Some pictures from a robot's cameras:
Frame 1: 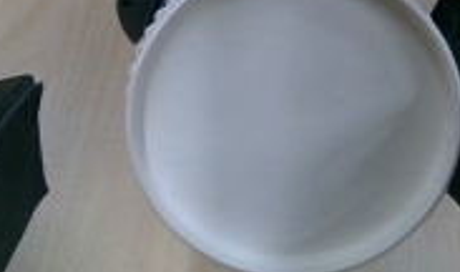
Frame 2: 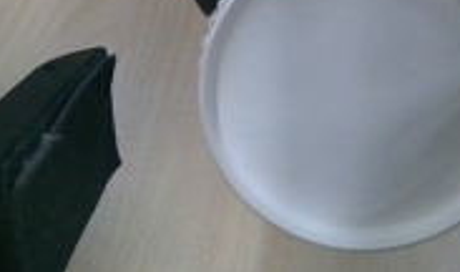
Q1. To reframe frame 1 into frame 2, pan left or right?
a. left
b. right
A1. a. left

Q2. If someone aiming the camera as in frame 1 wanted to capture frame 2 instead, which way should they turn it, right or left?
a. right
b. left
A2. b. left

